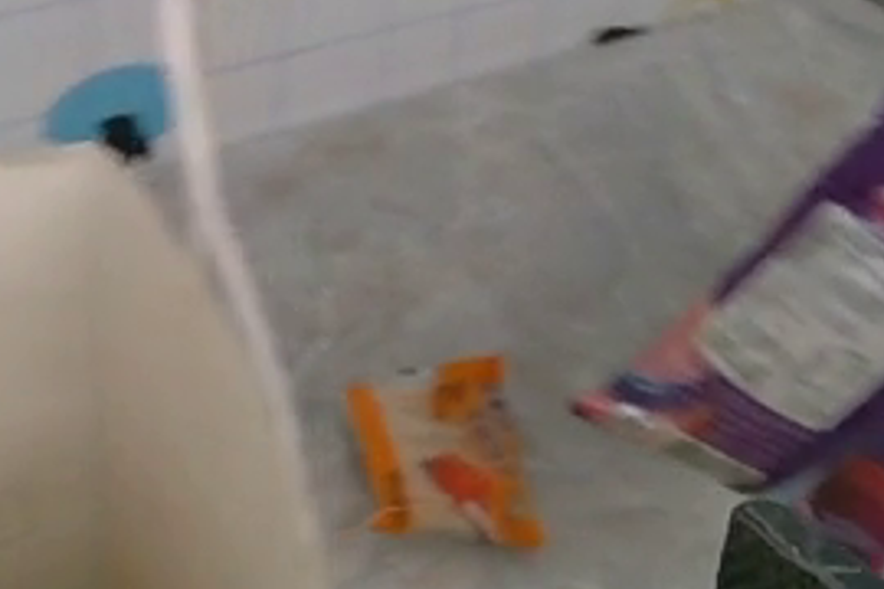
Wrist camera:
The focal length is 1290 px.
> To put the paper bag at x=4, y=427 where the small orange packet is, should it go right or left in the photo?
Right.
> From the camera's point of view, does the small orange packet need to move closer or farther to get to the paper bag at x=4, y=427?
Closer.
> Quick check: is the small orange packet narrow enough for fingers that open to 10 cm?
Yes.
